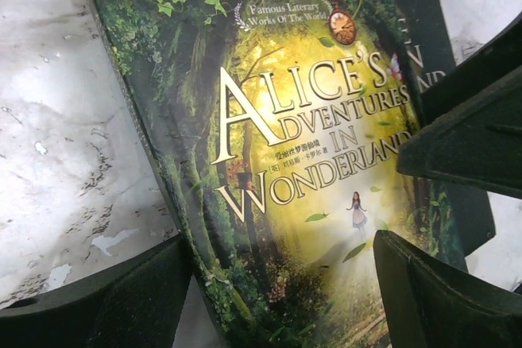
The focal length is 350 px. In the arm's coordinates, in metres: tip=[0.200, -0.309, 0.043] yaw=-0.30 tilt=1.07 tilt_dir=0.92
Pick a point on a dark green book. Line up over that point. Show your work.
Dark green book: at (271, 94)
Spot straight below the gripper: (284, 237)
Error right in the image ≈ -0.009 m
Error up in the image ≈ 0.060 m
Image right, in the arm's axes = (cos(yaw), sin(yaw)) = (cos(-0.30), sin(-0.30)) = (0.955, -0.296)
Image up, in the arm's axes = (-sin(yaw), cos(yaw)) = (0.296, 0.955)
Move = error right · image right + error up · image up = -0.009 · (0.955, -0.296) + 0.060 · (0.296, 0.955) = (0.009, 0.060) m
Goal = tip + move = (0.200, -0.309) + (0.009, 0.060) = (0.209, -0.249) m
Distance to move = √(0.009² + 0.060²) = 0.061 m
Lined up before moving (within 0.02 m)? 0.061 ≥ 0.02, so no
